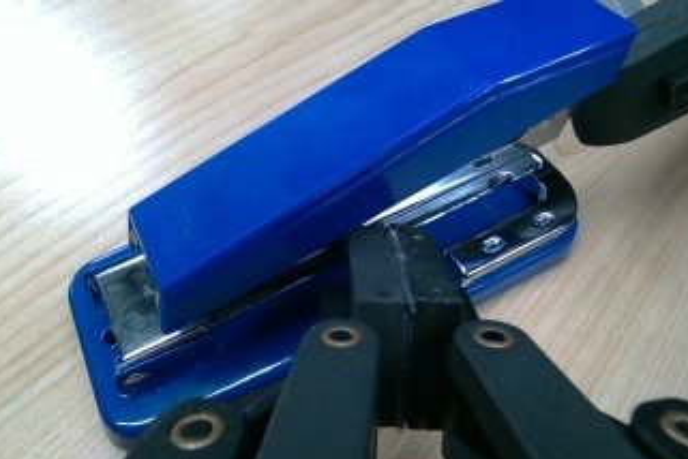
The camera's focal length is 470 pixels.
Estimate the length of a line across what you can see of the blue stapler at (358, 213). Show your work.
Physical size ≈ 14.9 cm
Endpoints: (84, 355), (670, 52)
Size in pixels = √((670 − 84)² + (355 − 52)²) = 660 px
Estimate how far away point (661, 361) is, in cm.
11.9
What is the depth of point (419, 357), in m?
0.07
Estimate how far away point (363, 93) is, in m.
0.09
